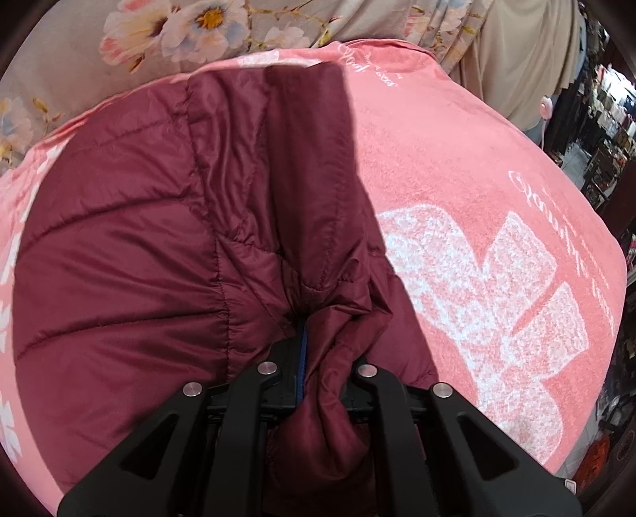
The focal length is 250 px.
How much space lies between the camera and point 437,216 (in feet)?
0.650

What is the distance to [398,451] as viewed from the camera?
1.54 inches

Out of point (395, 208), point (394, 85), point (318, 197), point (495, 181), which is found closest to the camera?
point (318, 197)

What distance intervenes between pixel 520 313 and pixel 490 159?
0.242 m

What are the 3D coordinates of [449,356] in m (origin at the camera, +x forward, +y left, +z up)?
(0.136, -0.087, -0.066)

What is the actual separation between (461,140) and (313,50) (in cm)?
47.2

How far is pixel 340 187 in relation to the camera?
0.087 m

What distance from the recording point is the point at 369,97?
1.138 feet

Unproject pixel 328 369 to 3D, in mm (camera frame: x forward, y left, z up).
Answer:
(74, -3, -37)

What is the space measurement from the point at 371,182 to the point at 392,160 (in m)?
0.052

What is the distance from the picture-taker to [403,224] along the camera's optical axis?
0.631 feet

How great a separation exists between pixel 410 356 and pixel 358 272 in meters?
0.053

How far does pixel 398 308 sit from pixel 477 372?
0.088 m

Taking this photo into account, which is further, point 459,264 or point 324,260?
point 459,264

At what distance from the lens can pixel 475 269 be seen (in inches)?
6.79

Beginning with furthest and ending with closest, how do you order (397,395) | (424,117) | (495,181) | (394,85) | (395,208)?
(394,85)
(424,117)
(495,181)
(395,208)
(397,395)

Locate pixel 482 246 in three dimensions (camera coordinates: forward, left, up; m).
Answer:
(0.185, -0.149, 0.010)

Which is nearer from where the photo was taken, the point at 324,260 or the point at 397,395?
the point at 397,395

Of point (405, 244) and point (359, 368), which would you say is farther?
point (405, 244)

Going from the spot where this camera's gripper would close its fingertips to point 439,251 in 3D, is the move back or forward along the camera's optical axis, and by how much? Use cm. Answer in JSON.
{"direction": "forward", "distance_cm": 4.9}

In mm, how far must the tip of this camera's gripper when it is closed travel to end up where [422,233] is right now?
117

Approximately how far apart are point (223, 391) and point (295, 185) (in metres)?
0.076

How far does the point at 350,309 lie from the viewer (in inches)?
3.65

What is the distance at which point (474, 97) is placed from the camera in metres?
0.466

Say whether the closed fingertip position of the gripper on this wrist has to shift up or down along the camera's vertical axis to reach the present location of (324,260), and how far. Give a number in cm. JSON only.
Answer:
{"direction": "up", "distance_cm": 3.4}

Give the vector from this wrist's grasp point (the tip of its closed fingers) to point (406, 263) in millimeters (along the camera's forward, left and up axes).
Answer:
(42, -65, 30)

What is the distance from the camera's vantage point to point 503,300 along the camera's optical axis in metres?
0.157
